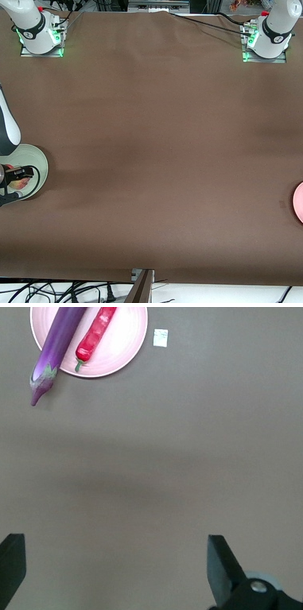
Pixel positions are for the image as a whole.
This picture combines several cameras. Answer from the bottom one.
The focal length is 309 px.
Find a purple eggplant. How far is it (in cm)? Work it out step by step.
Location: (65, 321)
Edge pixels: (50, 328), (71, 338)
Size in the image = sqrt((71 - 50)^2 + (338 - 328)^2) = 23 px
Real size ≈ 3.6 cm
Depth = focal length * real size / size in the image = 309 * 3.6 / 23 = 48.4 cm
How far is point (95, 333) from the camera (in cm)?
52.5
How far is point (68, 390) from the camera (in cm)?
55.8
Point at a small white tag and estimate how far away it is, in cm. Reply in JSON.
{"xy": [161, 337], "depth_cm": 54.9}
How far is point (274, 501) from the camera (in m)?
0.596
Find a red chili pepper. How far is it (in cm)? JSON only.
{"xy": [102, 319], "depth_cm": 52.3}
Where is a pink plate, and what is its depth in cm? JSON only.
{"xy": [130, 338], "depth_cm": 53.9}
